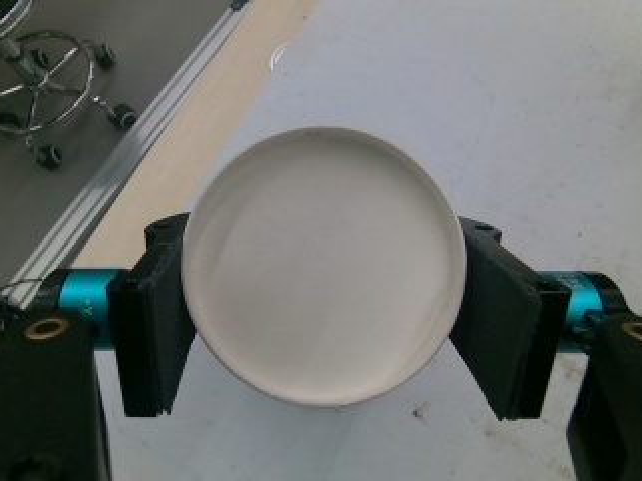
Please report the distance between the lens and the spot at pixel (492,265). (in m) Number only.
0.089
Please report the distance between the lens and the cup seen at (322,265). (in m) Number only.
0.092
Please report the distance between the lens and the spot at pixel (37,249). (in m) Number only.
1.063
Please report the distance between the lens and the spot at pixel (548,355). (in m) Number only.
0.080
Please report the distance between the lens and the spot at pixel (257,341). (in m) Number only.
0.089
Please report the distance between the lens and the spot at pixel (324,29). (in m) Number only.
0.440
